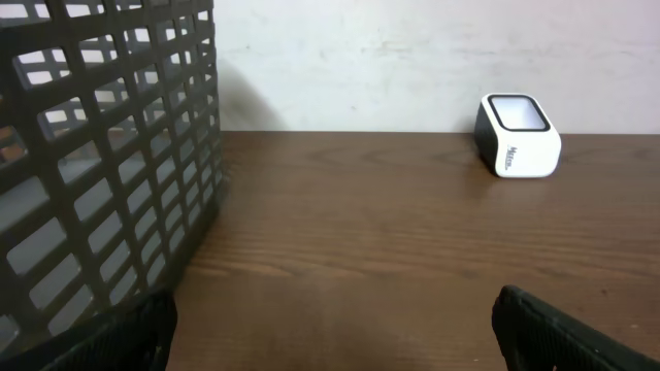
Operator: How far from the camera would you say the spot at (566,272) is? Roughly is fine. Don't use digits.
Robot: three hundred twenty-three millimetres
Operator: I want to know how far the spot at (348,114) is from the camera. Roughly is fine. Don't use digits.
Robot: five hundred ninety-one millimetres
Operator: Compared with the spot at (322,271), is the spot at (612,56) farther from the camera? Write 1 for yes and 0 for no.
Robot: 1
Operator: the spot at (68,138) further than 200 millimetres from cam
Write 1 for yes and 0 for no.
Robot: 0
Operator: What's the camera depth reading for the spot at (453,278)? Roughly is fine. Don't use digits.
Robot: three hundred sixteen millimetres
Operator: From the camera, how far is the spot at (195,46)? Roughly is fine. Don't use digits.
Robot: two hundred eighty-nine millimetres
